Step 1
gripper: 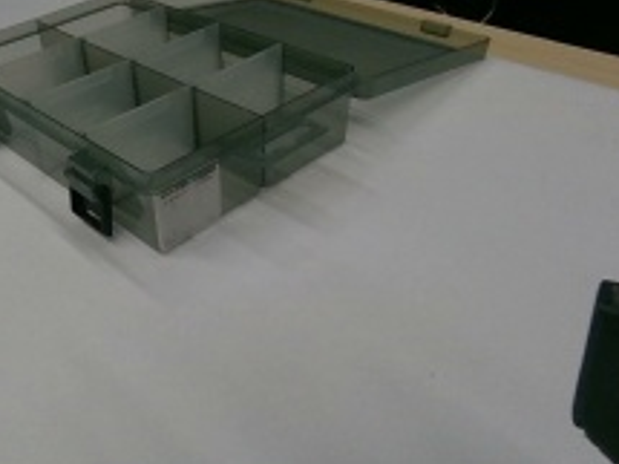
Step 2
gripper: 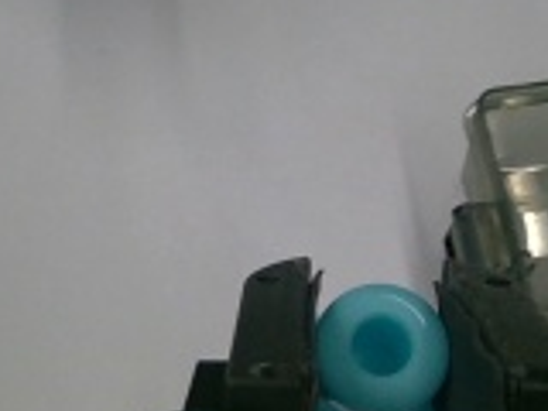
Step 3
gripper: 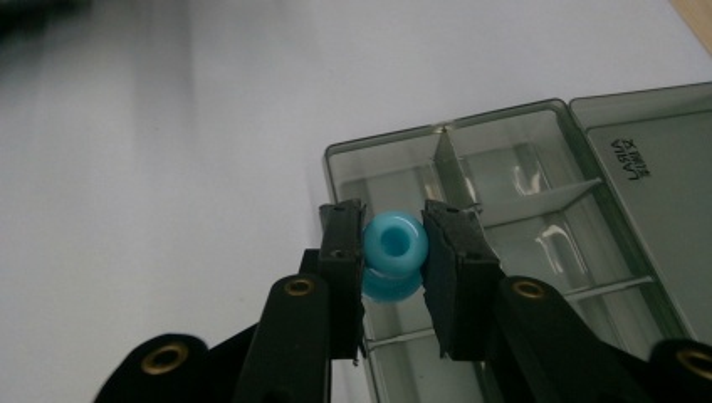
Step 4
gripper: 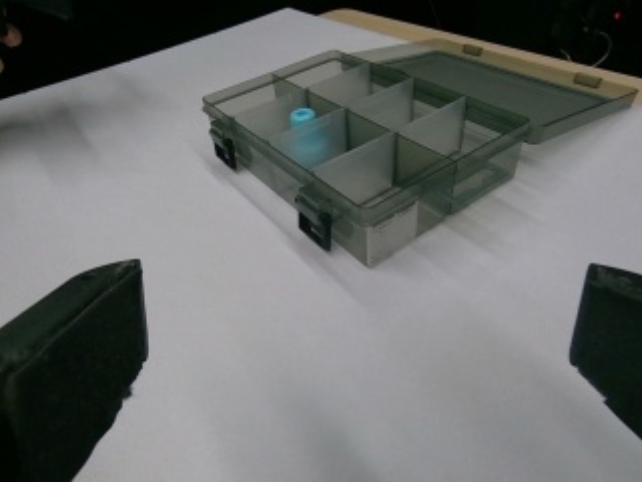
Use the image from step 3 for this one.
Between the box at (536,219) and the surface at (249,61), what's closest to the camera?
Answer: The box at (536,219).
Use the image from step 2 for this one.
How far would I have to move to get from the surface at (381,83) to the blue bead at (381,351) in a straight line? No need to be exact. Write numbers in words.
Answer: One hundred eighty-four millimetres.
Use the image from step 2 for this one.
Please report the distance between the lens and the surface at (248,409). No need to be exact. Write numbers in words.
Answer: Sixty-eight millimetres.
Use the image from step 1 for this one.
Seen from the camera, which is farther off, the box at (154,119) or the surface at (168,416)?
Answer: The box at (154,119).
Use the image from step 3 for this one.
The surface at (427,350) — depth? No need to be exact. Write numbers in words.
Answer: One hundred eighty-nine millimetres.
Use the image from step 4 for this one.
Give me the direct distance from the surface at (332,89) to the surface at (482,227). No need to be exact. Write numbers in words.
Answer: One hundred sixty-five millimetres.
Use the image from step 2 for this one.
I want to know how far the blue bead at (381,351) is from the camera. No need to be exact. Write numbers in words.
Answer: Eighty-one millimetres.
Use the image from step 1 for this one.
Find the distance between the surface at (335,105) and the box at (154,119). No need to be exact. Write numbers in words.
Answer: Eighty-eight millimetres.
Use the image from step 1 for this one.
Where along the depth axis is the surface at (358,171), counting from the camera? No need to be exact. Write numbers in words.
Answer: Three hundred thirteen millimetres.
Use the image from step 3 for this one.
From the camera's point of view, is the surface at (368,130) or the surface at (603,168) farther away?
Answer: The surface at (368,130).
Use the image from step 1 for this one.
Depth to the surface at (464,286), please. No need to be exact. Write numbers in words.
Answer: Two hundred fifty-one millimetres.
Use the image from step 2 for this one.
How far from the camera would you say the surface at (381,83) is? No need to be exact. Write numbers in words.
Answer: Two hundred fifty-four millimetres.
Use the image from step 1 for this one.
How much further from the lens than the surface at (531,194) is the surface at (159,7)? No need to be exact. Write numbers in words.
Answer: Seventy-nine millimetres.
